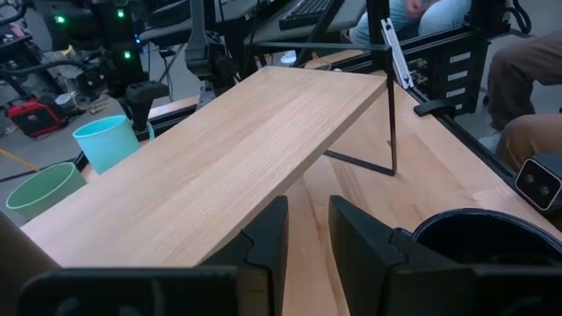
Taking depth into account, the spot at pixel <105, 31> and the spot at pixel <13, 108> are 435.6 centimetres apart.
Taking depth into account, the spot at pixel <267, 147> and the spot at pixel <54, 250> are 19.6 centimetres apart.
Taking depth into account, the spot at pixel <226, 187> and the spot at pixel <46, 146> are 417.6 centimetres apart.
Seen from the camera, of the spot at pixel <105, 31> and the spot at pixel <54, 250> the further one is the spot at pixel <105, 31>.
